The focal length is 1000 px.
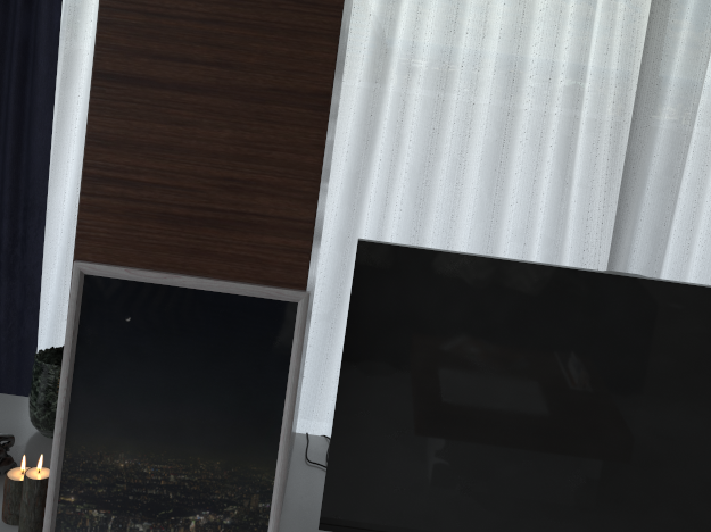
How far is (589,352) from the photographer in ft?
7.68

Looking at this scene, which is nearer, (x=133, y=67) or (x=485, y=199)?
(x=133, y=67)

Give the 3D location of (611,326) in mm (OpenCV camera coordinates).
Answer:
(582, 136, 2324)

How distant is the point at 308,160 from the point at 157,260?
39cm

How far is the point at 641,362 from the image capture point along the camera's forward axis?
235 cm

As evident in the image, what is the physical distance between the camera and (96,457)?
7.35ft

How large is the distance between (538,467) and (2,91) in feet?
7.36

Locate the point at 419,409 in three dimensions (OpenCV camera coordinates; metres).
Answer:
(0.15, 0.33, 2.39)

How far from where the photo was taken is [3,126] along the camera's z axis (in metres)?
3.52

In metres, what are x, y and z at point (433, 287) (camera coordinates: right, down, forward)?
(0.18, 0.05, 2.31)

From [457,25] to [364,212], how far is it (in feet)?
2.48

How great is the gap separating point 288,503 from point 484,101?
62.6 inches

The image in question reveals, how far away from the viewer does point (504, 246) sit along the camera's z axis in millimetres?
3709

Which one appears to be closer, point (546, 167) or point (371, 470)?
point (371, 470)

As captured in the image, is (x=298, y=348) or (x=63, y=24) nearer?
(x=298, y=348)

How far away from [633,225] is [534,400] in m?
1.47

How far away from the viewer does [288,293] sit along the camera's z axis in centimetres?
214

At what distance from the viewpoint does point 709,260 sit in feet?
12.0

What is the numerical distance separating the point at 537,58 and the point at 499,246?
2.28ft

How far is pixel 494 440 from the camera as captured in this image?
2.41 m

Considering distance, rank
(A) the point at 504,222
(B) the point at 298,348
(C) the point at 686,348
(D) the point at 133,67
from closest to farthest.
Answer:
(D) the point at 133,67 → (B) the point at 298,348 → (C) the point at 686,348 → (A) the point at 504,222

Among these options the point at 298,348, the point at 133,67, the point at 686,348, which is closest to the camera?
the point at 133,67

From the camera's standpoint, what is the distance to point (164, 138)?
207 centimetres
